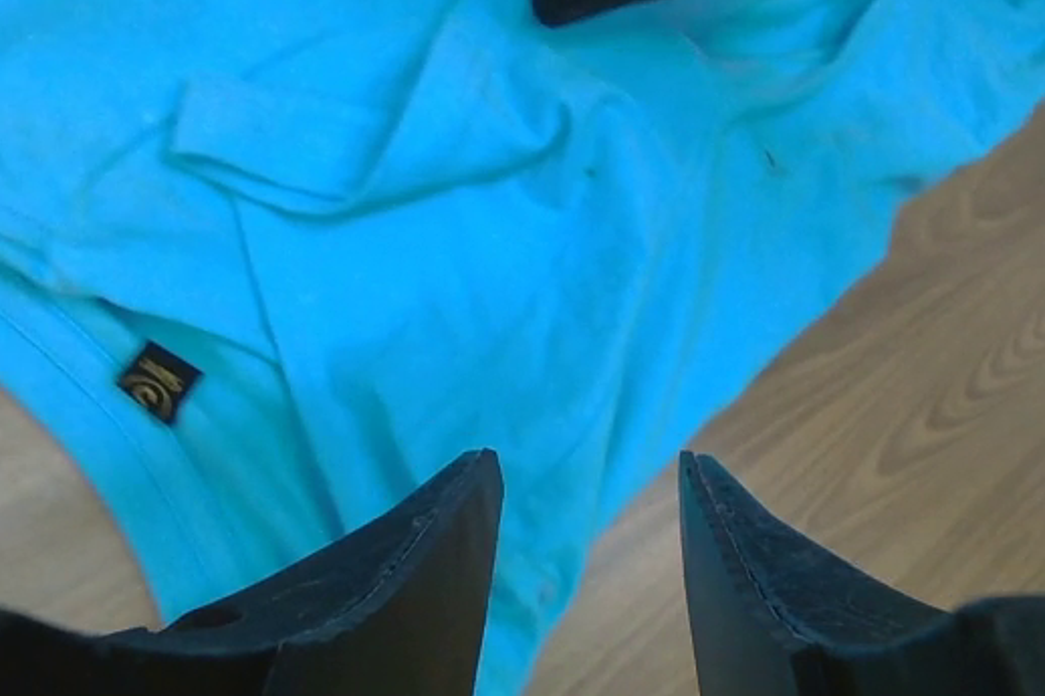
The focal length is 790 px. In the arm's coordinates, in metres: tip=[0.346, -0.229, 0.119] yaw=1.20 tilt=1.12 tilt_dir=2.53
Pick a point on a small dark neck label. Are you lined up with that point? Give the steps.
Small dark neck label: at (158, 380)
Where the gripper would land if it went straight down: (454, 490)
Error right in the picture ≈ -0.080 m
Error up in the picture ≈ 0.027 m
Picture right, in the arm's axes = (cos(yaw), sin(yaw)) = (cos(1.20), sin(1.20)) = (0.362, 0.932)
Picture up, in the arm's axes = (-sin(yaw), cos(yaw)) = (-0.932, 0.362)
Move = error right × picture right + error up × picture up = -0.080 × (0.362, 0.932) + 0.027 × (-0.932, 0.362) = (-0.054, -0.065) m
Goal = tip + move = (0.346, -0.229) + (-0.054, -0.065) = (0.292, -0.294) m
Distance to move = √((-0.054)² + (-0.065)²) = 0.085 m
Lined up (within 0.02 m)? 0.085 ≥ 0.02, so no
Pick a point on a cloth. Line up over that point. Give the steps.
Cloth: at (287, 144)
Where the gripper would land if it went straight down: (454, 490)
Error right in the picture ≈ -0.055 m
Error up in the picture ≈ 0.094 m
Picture right, in the arm's axes = (cos(yaw), sin(yaw)) = (cos(1.20), sin(1.20)) = (0.362, 0.932)
Picture up, in the arm's axes = (-sin(yaw), cos(yaw)) = (-0.932, 0.362)
Move = error right × picture right + error up × picture up = -0.055 × (0.362, 0.932) + 0.094 × (-0.932, 0.362) = (-0.108, -0.017) m
Goal = tip + move = (0.346, -0.229) + (-0.108, -0.017) = (0.238, -0.246) m
Distance to move = √((-0.108)² + (-0.017)²) = 0.109 m
Lined up before the move (within 0.02 m)? 0.109 ≥ 0.02, so no
